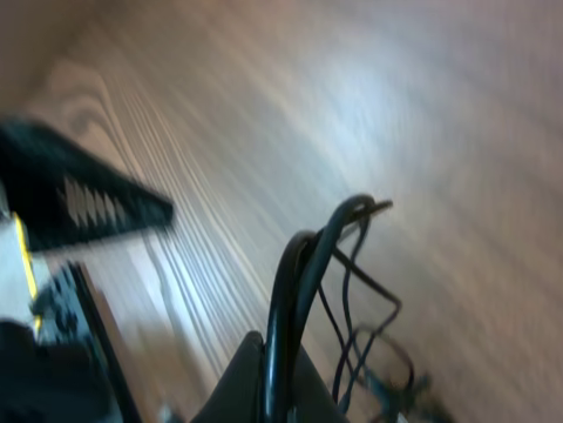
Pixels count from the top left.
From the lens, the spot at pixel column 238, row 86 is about 48.8 centimetres away.
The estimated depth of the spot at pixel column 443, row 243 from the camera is 33.9 centimetres.
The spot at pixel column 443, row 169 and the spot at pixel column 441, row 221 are 4.9 centimetres apart.
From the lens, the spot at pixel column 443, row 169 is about 35.5 centimetres away.
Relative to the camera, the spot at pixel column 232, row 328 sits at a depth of 40.8 centimetres.
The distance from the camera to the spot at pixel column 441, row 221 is 34.4 centimetres.
